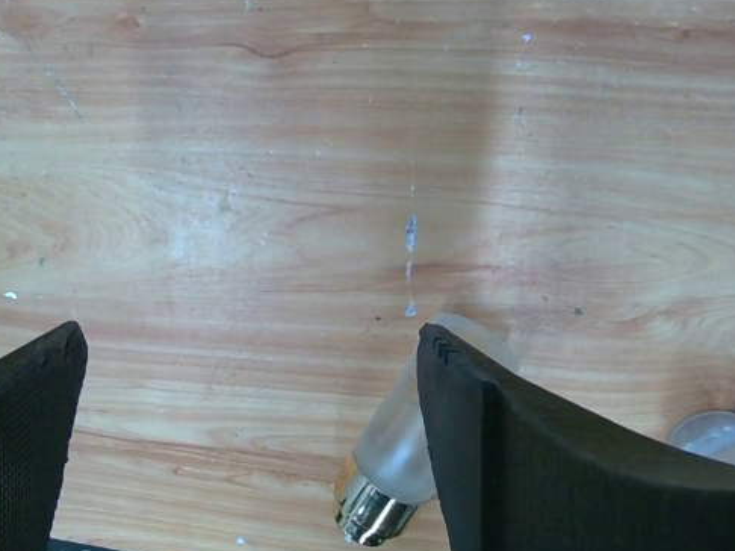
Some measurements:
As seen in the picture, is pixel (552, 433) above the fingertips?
No

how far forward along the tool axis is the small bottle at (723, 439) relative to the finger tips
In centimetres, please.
2.2 cm

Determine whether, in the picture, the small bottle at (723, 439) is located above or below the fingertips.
Below

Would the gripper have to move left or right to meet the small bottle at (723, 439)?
Right

